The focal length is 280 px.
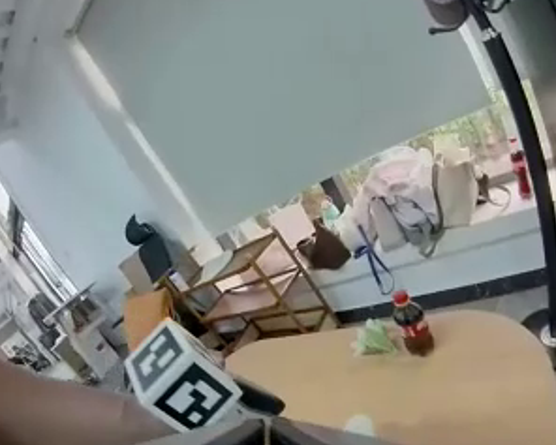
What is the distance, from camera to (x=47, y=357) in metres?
4.686

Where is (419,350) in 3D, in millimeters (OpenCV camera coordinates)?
(305, 259, 525)

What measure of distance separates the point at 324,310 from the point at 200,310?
76.1 centimetres

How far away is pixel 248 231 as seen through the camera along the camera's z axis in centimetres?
225.7

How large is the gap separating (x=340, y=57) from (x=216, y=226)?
4.080 feet

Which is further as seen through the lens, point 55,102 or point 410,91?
point 55,102

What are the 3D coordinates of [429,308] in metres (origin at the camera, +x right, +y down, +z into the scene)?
(0.736, 0.392, 1.239)

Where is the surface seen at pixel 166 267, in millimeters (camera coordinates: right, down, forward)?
(-686, 260, 1659)

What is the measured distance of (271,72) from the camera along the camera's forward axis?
1334 mm

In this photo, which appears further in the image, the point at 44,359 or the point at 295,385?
the point at 44,359

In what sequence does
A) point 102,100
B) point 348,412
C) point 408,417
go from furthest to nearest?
1. point 102,100
2. point 348,412
3. point 408,417

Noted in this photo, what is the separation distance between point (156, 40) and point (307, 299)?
1.709 metres

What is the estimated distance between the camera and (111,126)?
1.727 metres

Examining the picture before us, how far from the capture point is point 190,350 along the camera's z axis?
0.208 metres

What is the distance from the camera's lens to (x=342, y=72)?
1.207m

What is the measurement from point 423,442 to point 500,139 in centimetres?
135.9

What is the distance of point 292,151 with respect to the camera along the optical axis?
146.8cm

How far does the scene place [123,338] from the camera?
258.0 centimetres

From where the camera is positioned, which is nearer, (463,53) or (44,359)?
(463,53)

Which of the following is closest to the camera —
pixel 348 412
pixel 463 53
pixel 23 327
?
pixel 348 412

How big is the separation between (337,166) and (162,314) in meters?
1.053

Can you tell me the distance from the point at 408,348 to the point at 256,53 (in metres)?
1.384

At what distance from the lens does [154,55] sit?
154.3 cm
